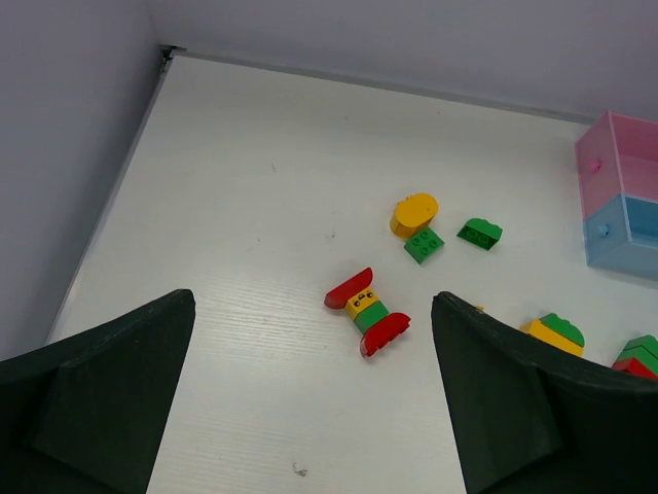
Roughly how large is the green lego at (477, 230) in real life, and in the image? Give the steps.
Real size ~ 4.7 cm
Edge pixels: (465, 225), (498, 240)
Size in the image = sqrt((498 - 465)**2 + (240 - 225)**2) = 36 px
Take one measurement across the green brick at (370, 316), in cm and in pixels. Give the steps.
Real size ~ 3.7 cm
Edge pixels: (358, 327), (383, 306)
Size in the image = sqrt((383 - 358)**2 + (327 - 306)**2) = 33 px
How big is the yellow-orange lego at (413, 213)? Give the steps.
Real size ~ 7.0 cm
Edge pixels: (390, 229), (435, 199)
Size in the image = sqrt((435 - 390)**2 + (229 - 199)**2) = 54 px
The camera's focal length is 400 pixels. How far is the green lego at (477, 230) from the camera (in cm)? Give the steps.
Distance from the camera = focal length * real size / size in the image = 400 * 4.7 / 36 = 52.2 cm
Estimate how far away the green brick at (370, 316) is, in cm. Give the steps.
Distance from the camera = focal length * real size / size in the image = 400 * 3.7 / 33 = 44.8 cm
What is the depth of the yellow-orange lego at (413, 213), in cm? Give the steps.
Distance from the camera = focal length * real size / size in the image = 400 * 7.0 / 54 = 51.9 cm
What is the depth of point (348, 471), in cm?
40.8
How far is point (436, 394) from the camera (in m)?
0.45
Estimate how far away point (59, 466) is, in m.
0.08
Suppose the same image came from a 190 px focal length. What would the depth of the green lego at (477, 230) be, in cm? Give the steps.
Distance from the camera = focal length * real size / size in the image = 190 * 4.7 / 36 = 24.8 cm
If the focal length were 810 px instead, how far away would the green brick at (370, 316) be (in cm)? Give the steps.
Distance from the camera = focal length * real size / size in the image = 810 * 3.7 / 33 = 90.8 cm
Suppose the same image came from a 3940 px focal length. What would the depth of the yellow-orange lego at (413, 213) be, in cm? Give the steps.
Distance from the camera = focal length * real size / size in the image = 3940 * 7.0 / 54 = 510.7 cm
